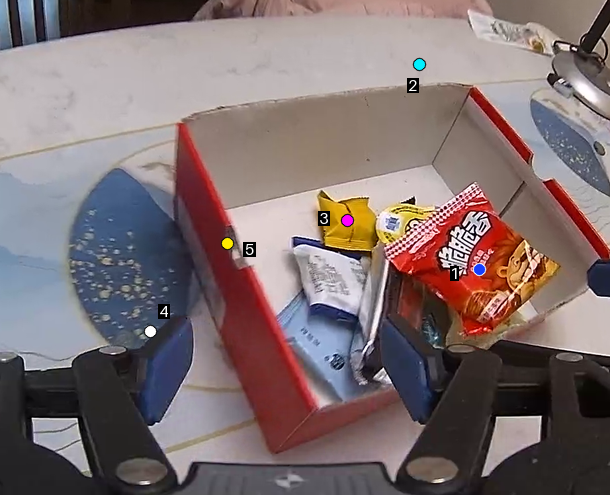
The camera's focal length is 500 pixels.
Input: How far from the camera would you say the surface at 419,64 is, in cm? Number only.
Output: 62.7
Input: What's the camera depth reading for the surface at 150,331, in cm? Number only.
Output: 33.6
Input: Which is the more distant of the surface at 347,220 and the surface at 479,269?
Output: surface at 347,220
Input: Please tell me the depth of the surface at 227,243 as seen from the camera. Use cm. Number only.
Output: 27.3
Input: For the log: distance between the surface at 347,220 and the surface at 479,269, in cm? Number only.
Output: 11.5
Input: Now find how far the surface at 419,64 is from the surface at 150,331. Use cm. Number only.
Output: 49.9
